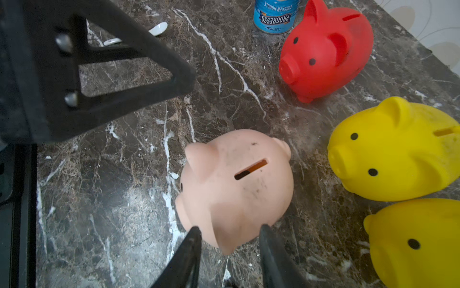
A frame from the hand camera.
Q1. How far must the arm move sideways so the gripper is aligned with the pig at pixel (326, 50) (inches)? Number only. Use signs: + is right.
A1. +4.4

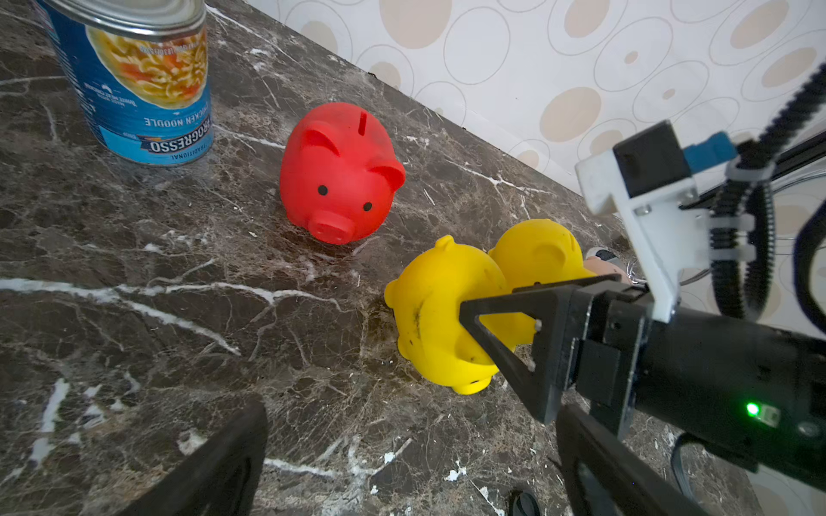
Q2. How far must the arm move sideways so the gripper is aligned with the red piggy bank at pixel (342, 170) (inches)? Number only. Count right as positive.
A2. -2.0

